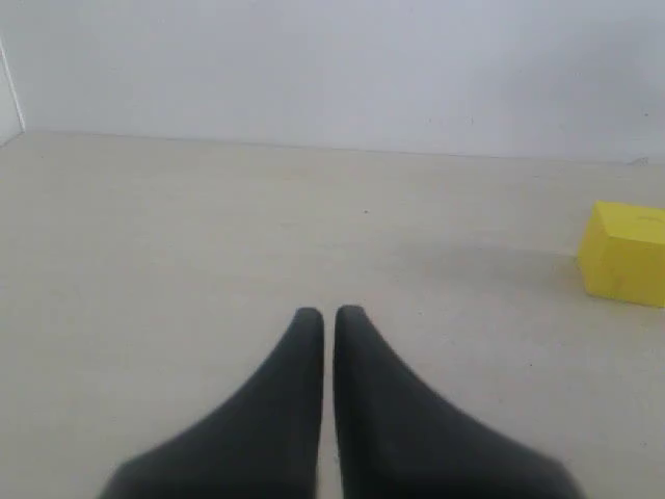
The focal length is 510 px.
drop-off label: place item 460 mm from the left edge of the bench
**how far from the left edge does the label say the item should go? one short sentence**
the label says 460 mm from the left edge.

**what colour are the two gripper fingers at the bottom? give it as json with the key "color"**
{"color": "black"}

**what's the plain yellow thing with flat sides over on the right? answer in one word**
block

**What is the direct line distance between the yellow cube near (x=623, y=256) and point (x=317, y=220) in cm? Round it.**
28

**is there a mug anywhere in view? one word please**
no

